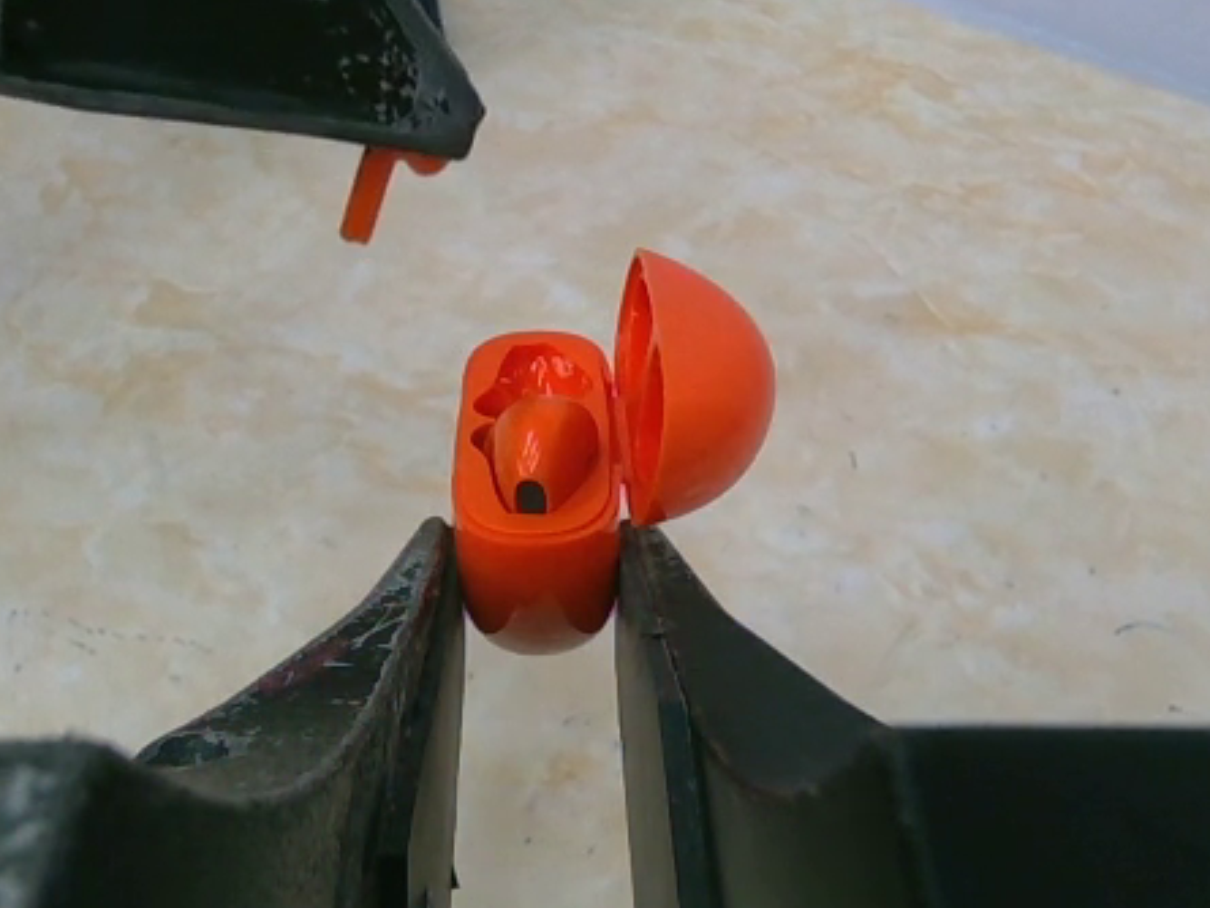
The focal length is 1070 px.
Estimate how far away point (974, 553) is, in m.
0.345
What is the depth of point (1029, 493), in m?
0.363
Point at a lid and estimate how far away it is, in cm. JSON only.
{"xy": [694, 368], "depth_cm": 12.2}
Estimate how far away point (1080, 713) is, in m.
0.303
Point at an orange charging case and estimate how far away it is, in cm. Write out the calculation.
Pixel: (566, 428)
Endpoints: (461, 573), (722, 289)
Apparent size = sqrt((722 - 461)^2 + (573 - 289)^2) = 386 px
Real size: about 4.7 cm
Depth = focal length * real size / apparent size = 1070 * 4.7 / 386 = 13.0 cm
